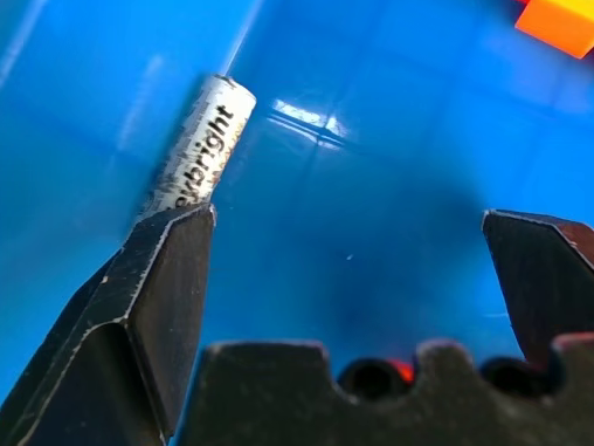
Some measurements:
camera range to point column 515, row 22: 12.2 cm
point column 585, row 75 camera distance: 11.8 cm
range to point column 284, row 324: 11.8 cm
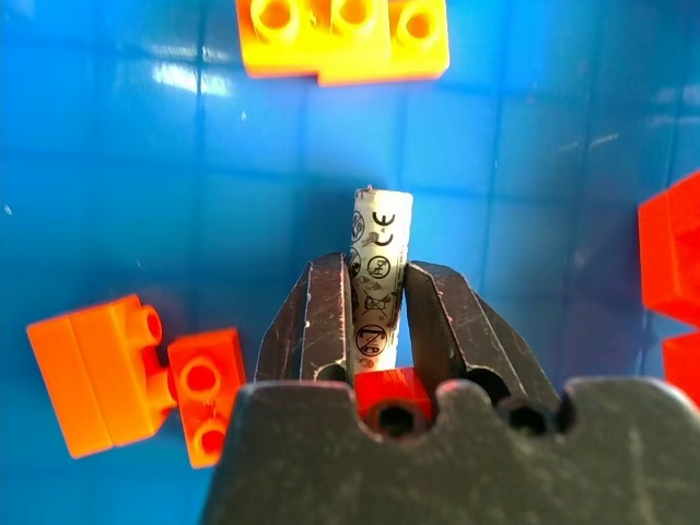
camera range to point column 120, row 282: 11.0 cm
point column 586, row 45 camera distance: 11.8 cm
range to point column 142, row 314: 10.3 cm
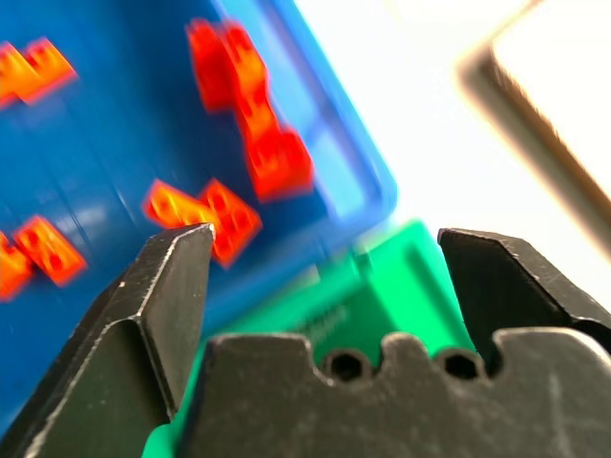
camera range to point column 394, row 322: 17.6 cm
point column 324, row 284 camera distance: 14.1 cm
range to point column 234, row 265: 19.6 cm
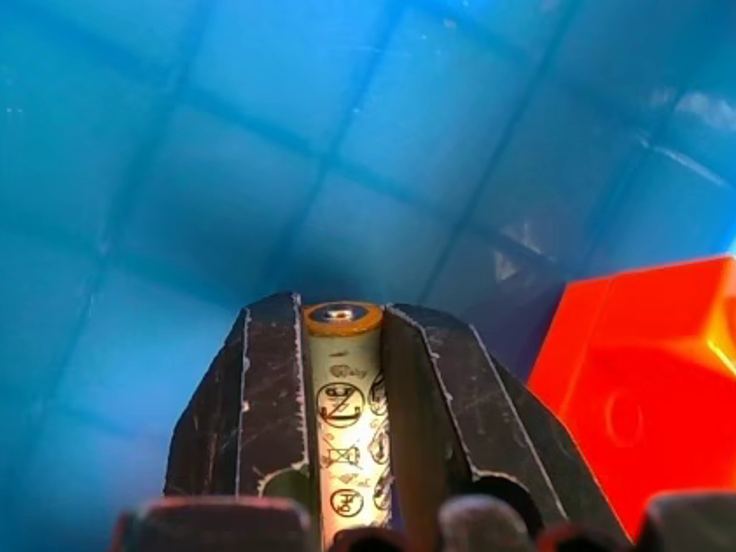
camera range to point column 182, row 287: 10.5 cm
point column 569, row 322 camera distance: 12.3 cm
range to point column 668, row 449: 10.8 cm
